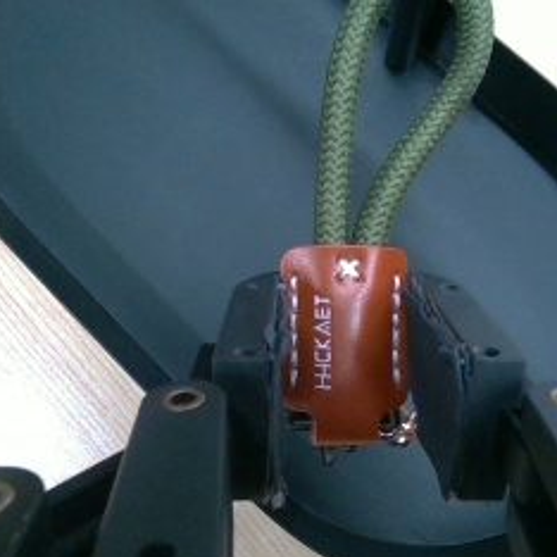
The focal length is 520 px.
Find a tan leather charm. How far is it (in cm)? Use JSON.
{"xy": [346, 279], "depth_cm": 9.8}
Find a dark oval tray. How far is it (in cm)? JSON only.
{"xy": [115, 115], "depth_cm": 19.5}
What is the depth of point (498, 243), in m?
0.18
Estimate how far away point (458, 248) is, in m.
0.18
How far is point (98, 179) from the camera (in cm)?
19.2
